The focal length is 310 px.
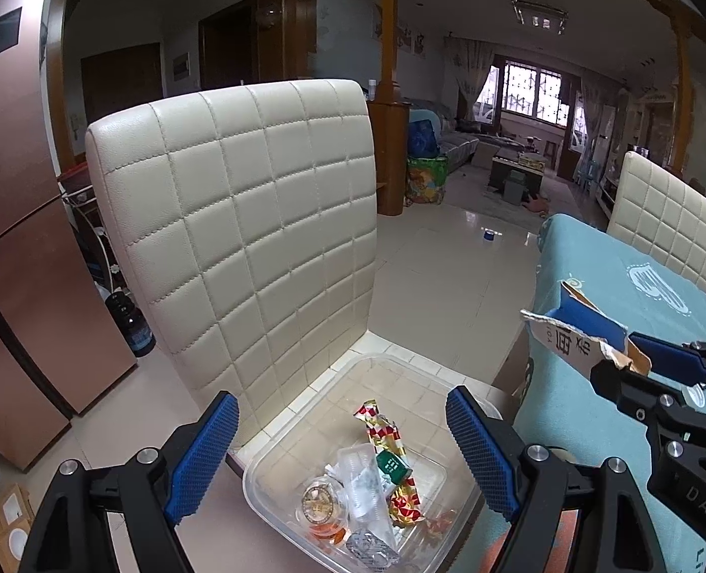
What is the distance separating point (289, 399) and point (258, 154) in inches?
15.62

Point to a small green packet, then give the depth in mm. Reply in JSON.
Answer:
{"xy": [394, 465], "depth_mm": 354}

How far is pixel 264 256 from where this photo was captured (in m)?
0.359

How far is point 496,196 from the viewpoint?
2863 mm

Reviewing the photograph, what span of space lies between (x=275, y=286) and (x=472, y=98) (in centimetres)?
586.5

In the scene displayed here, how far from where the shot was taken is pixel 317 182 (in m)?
0.389

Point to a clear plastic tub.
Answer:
[448, 475]

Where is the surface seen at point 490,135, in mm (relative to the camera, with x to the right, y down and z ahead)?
(2450, -2731, 4669)

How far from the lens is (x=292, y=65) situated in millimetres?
1919

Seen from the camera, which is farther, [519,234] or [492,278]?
[519,234]

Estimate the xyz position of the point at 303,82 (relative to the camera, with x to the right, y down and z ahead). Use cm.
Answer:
(-6.3, -27.2, 34.1)

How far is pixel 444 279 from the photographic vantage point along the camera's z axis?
5.370ft

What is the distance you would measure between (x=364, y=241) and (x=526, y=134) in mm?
5742

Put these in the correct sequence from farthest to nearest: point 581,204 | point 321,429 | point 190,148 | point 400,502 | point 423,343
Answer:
point 581,204
point 423,343
point 321,429
point 400,502
point 190,148

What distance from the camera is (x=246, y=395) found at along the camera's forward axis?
1.310 feet

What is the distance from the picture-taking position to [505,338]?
1.278 meters

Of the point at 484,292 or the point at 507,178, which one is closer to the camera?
the point at 484,292

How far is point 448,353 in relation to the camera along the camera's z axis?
121.7 centimetres

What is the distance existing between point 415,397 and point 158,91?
13.515ft

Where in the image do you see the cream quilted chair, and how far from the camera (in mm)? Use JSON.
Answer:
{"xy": [242, 229], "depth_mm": 320}
